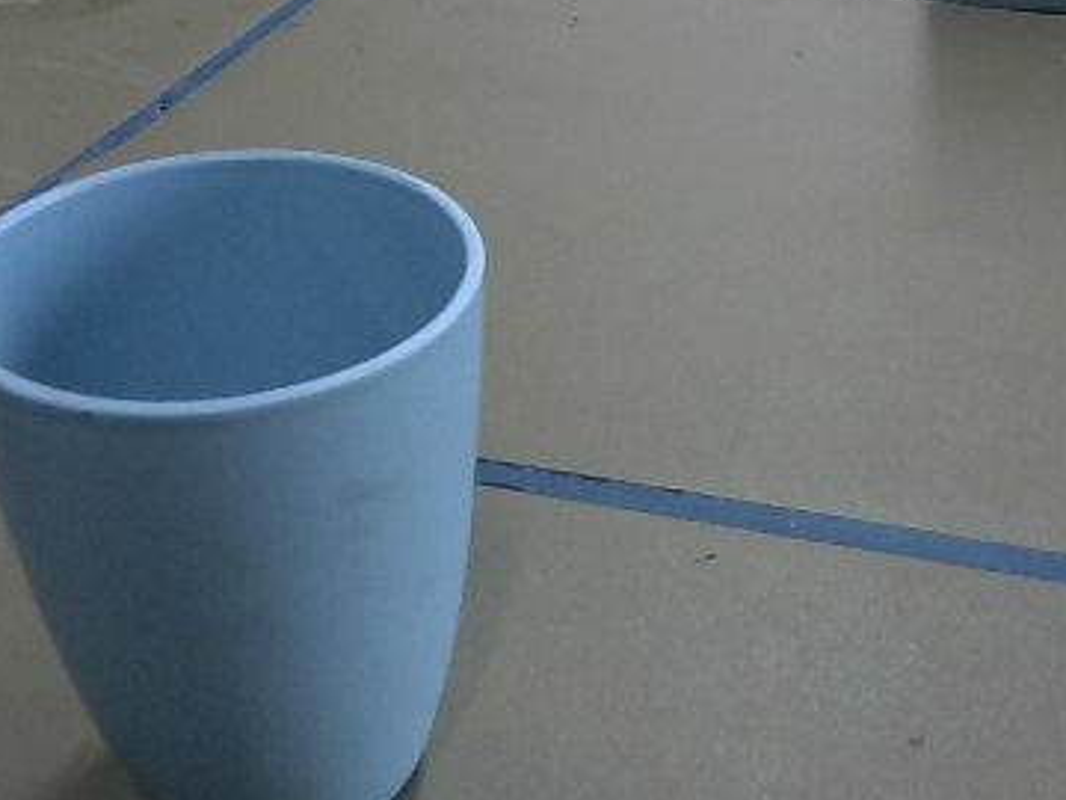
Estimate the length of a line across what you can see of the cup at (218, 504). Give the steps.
Physical size ≈ 7.0 cm
Endpoints: (24, 571), (478, 416)
Size in pixels = √((478 - 24)² + (571 - 416)²) = 480 px
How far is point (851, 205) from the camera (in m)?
0.47
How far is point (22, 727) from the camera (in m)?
0.26
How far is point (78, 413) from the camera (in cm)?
17.5
